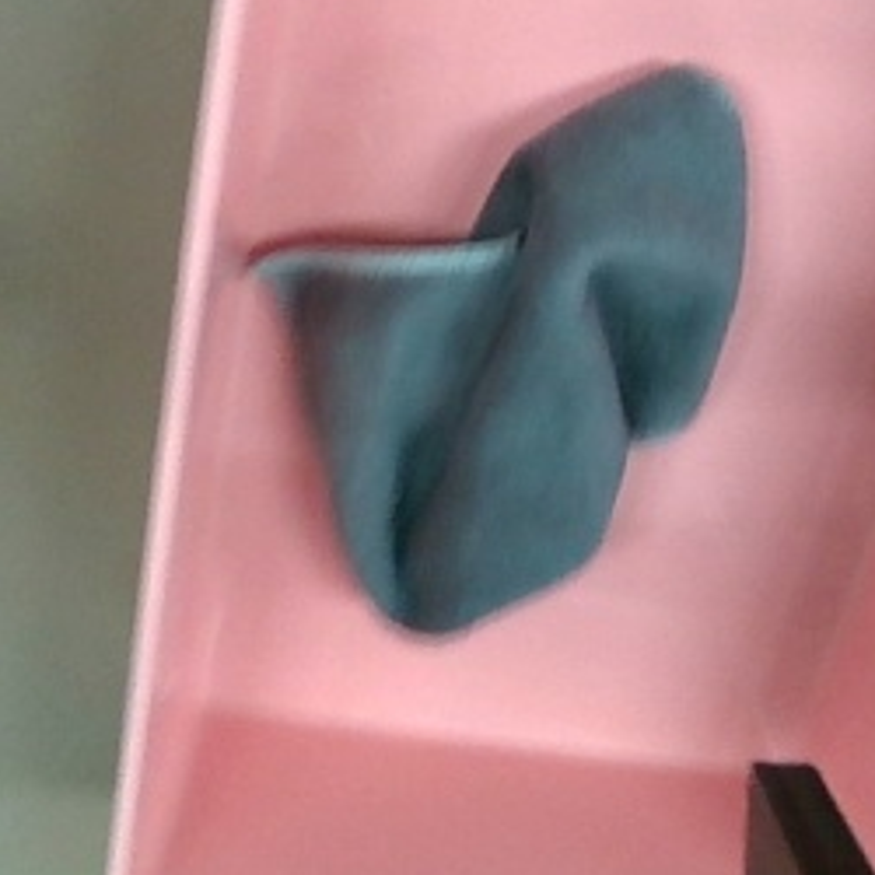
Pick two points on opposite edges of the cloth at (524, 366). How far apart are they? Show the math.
True span ≈ 13.7 cm
Edge pixels: (325, 463), (744, 259)
Span in pixels = √((744 − 325)² + (463 − 259)²) = 466 px
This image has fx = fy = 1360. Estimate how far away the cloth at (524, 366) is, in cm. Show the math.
Distance from the camera = focal length × true span / span in pixels = 1360 × 13.7 / 466 = 40.0 cm
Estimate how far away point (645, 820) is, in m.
0.470
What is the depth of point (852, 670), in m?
0.463
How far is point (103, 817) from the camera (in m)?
0.491
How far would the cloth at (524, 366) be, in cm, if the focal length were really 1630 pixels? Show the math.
Distance from the camera = focal length × true span / span in pixels = 1630 × 13.7 / 466 = 47.9 cm
